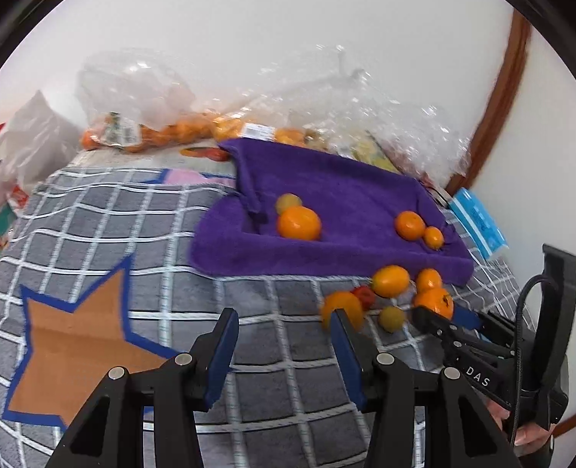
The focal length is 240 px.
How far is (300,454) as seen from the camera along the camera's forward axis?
0.302 feet

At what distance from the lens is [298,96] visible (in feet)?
1.20

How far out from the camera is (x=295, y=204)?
0.24 m

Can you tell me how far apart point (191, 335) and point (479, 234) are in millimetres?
505

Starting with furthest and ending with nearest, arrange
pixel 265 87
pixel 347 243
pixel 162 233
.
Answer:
pixel 265 87, pixel 347 243, pixel 162 233

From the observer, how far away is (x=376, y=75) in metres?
0.40

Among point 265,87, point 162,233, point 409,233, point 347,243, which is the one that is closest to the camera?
point 162,233

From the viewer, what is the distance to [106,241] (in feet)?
0.56

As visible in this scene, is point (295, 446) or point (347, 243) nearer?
point (295, 446)

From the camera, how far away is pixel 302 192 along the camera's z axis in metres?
0.30

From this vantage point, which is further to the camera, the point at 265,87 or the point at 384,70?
the point at 384,70

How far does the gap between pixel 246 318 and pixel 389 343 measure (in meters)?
0.12

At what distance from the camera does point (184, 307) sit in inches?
5.84

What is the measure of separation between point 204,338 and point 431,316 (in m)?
0.18

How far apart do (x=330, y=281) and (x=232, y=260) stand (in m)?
0.09

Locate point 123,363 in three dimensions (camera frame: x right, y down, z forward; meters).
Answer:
(-0.107, 0.081, 0.107)

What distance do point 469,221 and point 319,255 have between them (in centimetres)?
39.9

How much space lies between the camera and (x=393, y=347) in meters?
0.17

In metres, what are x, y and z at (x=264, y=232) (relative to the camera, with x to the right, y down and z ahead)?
(-0.022, -0.002, 0.229)

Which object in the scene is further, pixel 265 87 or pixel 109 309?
pixel 265 87

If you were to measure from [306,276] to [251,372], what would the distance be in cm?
9.9

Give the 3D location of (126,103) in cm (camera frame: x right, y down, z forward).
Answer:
(-18.0, -15.4, 18.9)

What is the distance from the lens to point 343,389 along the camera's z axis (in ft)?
0.44
